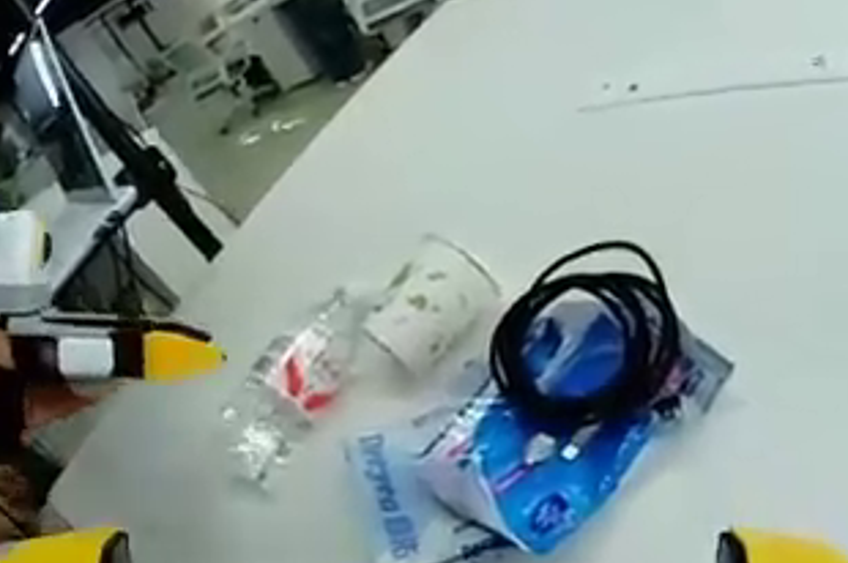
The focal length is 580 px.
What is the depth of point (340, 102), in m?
3.59
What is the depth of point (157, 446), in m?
0.50
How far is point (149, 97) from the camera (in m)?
4.68
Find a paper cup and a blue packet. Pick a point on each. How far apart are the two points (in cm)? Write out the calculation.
Paper cup: pixel (444, 291), depth ≈ 37.2 cm
Blue packet: pixel (529, 482), depth ≈ 27.3 cm
Gap across the image ≈ 10.2 cm
Depth gap = 37.2 − 27.3 = 9.9 cm
Total distance = √(gap across the image² + depth gap²) = √(10.2² + 9.9²) = 14.2 cm
